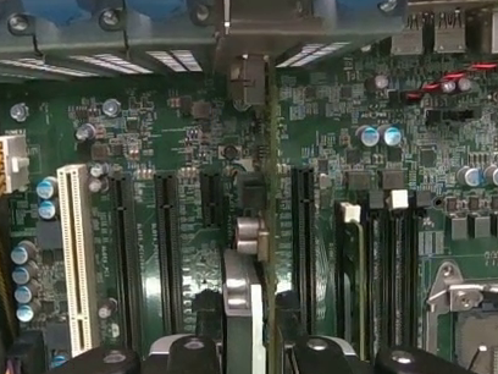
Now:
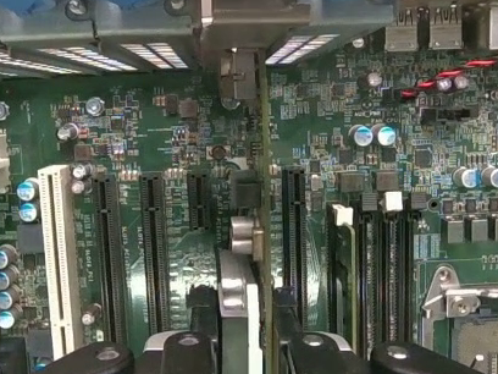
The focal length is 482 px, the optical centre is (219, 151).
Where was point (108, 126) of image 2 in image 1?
[123, 126]
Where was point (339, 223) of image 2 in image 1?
[347, 220]
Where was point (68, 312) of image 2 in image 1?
[86, 306]
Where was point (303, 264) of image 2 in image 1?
[312, 260]
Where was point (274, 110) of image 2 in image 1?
[283, 111]
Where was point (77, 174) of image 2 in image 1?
[94, 172]
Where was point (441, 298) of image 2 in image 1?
[444, 293]
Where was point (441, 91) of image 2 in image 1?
[445, 92]
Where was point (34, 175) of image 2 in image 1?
[53, 174]
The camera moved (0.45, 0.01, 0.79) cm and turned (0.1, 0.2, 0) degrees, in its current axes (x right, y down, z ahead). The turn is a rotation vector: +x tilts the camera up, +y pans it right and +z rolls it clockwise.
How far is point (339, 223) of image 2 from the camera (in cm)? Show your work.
In image 1: (347, 220)
Lens distortion: small
Corrected for the turn = (347, 220) rotated by (-0.1, -0.2, 0) degrees = (345, 221)
Disparity in x = 345 - 339 = 6 px, too small to triangulate
Depth by eye ≈ 19.5 cm
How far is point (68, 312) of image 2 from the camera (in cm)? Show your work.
In image 1: (86, 306)
Lens distortion: small
Corrected for the turn = (86, 306) rotated by (-0.1, -0.2, 0) degrees = (84, 307)
Disparity in x = 84 - 68 = 16 px
Pixels from centre = 84 - 219 = -135 px
Depth = (focal length × move right - pixels from centre × move ahead) / disparity = (482 × 0.45 - (-135) × 0.79) / 16 = (216.9 - (-106.65)) / 16 = 323.55 / 16 = 20.2 cm
